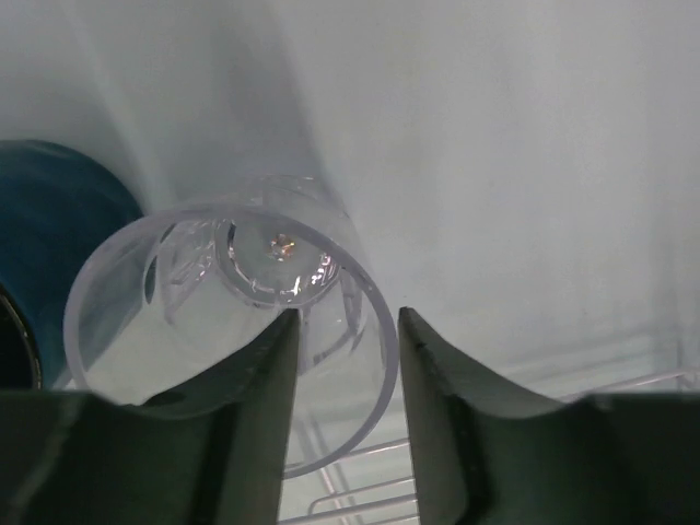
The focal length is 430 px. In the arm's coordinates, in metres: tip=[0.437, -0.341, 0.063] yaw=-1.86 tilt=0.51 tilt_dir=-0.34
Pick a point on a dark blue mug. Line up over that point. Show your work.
Dark blue mug: pixel (55, 230)
Where the gripper would land: (346, 269)
Error right in the image ~ -0.083 m
Error up in the image ~ 0.037 m
Image right, in the arm's axes = (cos(yaw), sin(yaw)) = (cos(-1.86), sin(-1.86)) = (-0.285, -0.958)
Image up, in the arm's axes = (-sin(yaw), cos(yaw)) = (0.958, -0.285)
Move = error right * image right + error up * image up = -0.083 * (-0.285, -0.958) + 0.037 * (0.958, -0.285) = (0.059, 0.069) m
Goal = tip + move = (0.437, -0.341) + (0.059, 0.069) = (0.496, -0.272) m
Length of the move = sqrt(0.059**2 + 0.069**2) = 0.091 m
Lined up already (within 0.02 m)? 0.091 >= 0.02, so no
